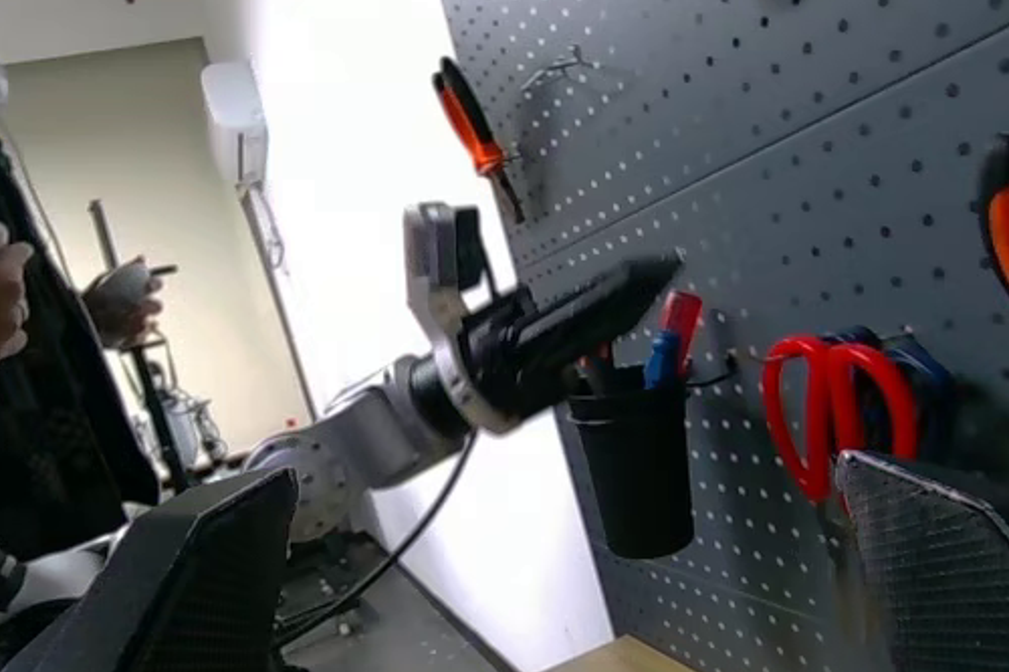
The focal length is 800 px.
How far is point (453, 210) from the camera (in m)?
0.448
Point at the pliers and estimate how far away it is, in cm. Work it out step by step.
Location: (465, 114)
Endpoints: (440, 64), (520, 222)
Span in pixels = sqrt((520 - 440)**2 + (222 - 64)**2) = 177 px
Actual span ~ 15.2 cm
Depth = focal length * actual span / span in pixels = 800 * 15.2 / 177 = 68.7 cm
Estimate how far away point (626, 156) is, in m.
0.538
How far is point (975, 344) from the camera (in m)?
0.333
